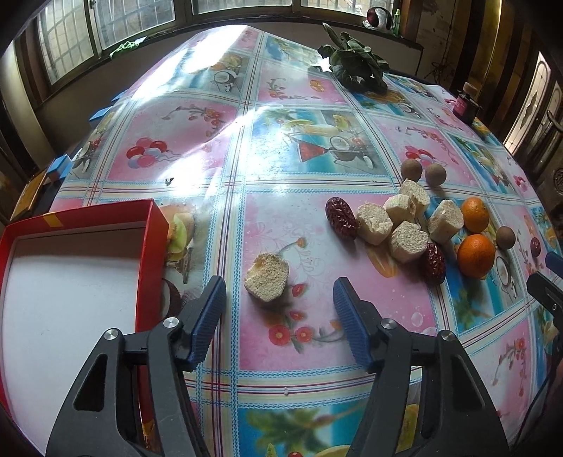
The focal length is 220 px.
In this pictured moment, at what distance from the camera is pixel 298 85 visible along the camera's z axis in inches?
11.31

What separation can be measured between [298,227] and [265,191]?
40mm

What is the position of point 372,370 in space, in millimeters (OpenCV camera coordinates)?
(34, 51, 61)

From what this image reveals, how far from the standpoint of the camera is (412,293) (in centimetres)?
12.1

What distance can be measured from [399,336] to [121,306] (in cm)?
15.3

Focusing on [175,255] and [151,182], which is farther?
[151,182]

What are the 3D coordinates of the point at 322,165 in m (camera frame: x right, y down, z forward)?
(0.038, -0.056, 0.182)

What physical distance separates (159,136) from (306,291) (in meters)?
0.21

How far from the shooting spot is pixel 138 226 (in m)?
0.13

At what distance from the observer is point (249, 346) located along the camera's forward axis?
106mm

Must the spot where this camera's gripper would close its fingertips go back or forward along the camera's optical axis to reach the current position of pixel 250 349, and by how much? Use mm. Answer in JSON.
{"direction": "back", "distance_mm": 25}

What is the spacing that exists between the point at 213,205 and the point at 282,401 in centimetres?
14.0

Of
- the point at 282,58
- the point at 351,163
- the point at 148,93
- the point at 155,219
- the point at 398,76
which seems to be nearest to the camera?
the point at 155,219

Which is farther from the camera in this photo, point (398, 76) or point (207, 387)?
point (398, 76)

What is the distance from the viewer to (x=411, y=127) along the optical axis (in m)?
0.24

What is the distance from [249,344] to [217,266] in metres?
0.05

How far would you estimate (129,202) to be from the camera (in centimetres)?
11.5

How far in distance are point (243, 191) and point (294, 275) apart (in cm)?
7.7

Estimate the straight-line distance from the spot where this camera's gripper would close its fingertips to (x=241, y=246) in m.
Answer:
0.04

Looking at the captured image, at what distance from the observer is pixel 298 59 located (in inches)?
12.97

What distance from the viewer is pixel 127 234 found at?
0.13 m

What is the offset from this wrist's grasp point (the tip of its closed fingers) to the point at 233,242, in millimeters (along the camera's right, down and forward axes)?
(-30, -26, 11)

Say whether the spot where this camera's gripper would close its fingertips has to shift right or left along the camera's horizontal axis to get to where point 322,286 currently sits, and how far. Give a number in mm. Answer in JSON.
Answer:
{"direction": "right", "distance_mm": 26}

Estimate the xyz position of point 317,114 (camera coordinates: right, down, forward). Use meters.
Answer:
(0.047, -0.141, 0.235)

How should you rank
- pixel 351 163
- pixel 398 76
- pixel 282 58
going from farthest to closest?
pixel 398 76 > pixel 282 58 > pixel 351 163

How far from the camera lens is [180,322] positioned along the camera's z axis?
2.94 inches

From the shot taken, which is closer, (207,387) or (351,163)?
(207,387)
